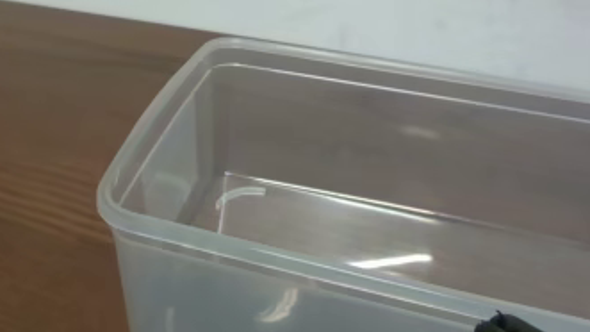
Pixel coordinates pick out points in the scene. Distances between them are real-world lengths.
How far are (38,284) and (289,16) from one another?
0.390m

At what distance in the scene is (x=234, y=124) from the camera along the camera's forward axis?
0.380 meters

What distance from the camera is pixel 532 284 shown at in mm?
369

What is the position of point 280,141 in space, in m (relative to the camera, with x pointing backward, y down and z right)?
(-0.383, -0.016, -0.010)

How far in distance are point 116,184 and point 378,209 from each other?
215 mm

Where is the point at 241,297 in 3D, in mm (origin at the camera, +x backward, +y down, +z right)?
(-236, 53, -22)

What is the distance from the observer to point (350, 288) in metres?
0.217

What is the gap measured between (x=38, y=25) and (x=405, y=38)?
38.3cm

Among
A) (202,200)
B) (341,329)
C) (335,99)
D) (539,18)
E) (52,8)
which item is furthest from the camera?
(52,8)

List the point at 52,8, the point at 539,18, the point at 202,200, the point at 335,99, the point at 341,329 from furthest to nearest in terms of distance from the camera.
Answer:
1. the point at 52,8
2. the point at 539,18
3. the point at 202,200
4. the point at 335,99
5. the point at 341,329

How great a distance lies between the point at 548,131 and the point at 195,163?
201mm

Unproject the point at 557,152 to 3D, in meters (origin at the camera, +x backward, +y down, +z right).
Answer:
(-0.354, -0.008, 0.145)

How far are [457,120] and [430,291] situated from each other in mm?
161

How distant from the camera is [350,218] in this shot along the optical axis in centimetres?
39.5

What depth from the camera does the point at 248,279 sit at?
0.227 m

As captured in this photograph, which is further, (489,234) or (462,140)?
(489,234)

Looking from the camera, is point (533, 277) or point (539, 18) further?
point (539, 18)

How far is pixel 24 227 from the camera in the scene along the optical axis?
0.339 metres

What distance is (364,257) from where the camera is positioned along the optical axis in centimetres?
36.7

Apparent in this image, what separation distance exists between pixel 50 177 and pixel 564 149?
1.050 feet

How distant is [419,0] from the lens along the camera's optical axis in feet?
1.883

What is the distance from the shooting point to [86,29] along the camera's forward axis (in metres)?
0.587

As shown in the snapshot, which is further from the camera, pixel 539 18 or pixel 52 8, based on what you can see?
pixel 52 8
